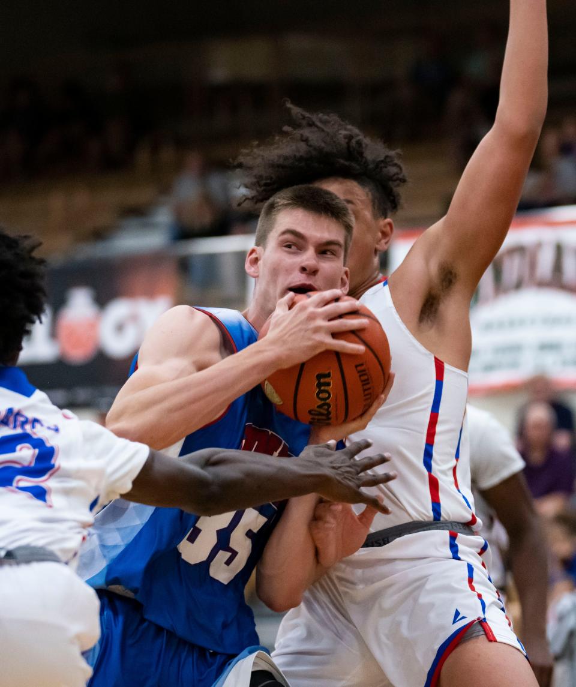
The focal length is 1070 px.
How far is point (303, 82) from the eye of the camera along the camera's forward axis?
17000 mm

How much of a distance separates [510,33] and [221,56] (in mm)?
15148

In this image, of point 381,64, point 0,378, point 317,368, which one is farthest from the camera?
point 381,64

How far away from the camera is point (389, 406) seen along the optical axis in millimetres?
3607

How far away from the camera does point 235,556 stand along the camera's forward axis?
3.56 metres

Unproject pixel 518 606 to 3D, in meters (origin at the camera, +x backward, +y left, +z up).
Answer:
(-5.67, -1.22, -1.39)

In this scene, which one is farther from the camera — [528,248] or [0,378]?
[528,248]

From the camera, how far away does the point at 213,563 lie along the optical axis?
11.6 ft

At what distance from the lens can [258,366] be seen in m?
3.17

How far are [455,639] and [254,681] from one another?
0.64 metres

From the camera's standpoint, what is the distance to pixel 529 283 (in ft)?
34.5

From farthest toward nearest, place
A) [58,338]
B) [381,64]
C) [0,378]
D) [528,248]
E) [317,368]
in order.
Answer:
[381,64] > [58,338] > [528,248] > [317,368] > [0,378]

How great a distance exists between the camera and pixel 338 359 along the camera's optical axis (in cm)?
326

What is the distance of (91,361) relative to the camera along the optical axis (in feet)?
40.8

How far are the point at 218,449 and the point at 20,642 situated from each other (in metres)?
0.82

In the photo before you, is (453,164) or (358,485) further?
(453,164)

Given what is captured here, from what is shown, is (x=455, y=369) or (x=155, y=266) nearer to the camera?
(x=455, y=369)

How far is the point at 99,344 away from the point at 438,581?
9.30 meters

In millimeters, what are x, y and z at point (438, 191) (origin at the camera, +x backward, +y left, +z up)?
(-13594, -1907, 1926)

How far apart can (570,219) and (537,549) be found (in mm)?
5948

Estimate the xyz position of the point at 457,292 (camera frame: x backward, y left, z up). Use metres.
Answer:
(-3.63, -0.57, 0.17)

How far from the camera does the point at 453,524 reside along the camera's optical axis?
361cm

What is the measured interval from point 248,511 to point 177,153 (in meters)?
14.3
